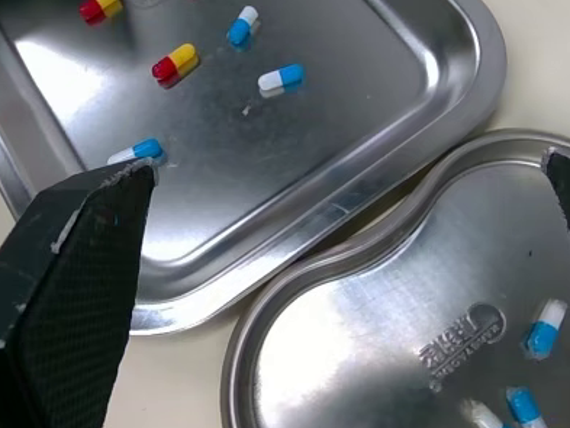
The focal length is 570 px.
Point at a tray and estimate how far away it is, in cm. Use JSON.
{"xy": [395, 42], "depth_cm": 26.7}
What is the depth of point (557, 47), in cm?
25.9
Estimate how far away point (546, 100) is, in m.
0.248
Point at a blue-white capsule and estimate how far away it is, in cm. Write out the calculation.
Location: (540, 340)
Opposite edges: (532, 357), (560, 301)
Size in the image = √((560 - 532)² + (357 - 301)²) = 63 px
Actual size ≈ 2.4 cm
Depth = focal length × actual size / size in the image = 570 × 2.4 / 63 = 21.7 cm
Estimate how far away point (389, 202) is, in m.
0.226
